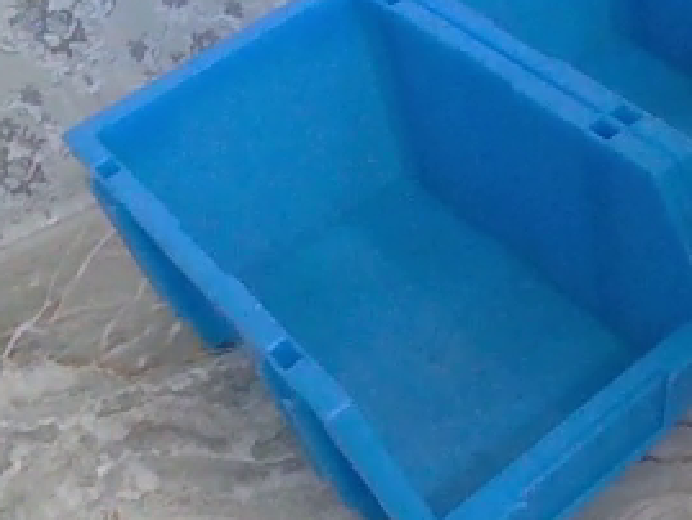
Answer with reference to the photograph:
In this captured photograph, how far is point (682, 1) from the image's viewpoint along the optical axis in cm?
51.6

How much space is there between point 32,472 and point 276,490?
0.396 feet

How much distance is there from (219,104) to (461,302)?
0.137 meters

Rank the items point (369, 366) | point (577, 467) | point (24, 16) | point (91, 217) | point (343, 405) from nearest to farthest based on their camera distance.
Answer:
point (343, 405), point (577, 467), point (369, 366), point (24, 16), point (91, 217)

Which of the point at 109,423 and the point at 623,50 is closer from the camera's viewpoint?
the point at 109,423

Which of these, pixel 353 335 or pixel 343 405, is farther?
pixel 353 335

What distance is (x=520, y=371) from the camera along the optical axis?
435 millimetres

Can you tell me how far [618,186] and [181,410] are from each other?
0.754 ft

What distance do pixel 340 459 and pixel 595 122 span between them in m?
0.153

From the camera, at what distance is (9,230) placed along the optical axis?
2.013ft

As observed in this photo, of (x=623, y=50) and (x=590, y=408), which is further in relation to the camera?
(x=623, y=50)

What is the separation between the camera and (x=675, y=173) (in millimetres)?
345

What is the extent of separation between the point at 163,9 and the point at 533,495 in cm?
35.3

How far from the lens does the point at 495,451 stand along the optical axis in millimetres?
412

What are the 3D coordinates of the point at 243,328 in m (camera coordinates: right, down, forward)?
(-0.034, 0.024, 0.355)

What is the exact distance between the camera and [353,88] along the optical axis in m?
0.497

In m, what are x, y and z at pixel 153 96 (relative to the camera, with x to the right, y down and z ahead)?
(-0.079, -0.067, 0.453)

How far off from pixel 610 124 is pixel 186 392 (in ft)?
0.775

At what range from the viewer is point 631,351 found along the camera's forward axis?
1.397ft

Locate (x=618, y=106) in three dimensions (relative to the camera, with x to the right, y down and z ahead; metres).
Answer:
(0.100, -0.056, 0.371)

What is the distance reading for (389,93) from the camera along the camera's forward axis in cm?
50.2

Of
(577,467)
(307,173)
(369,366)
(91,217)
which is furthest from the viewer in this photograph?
(91,217)

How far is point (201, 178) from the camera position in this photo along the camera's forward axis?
0.481 m
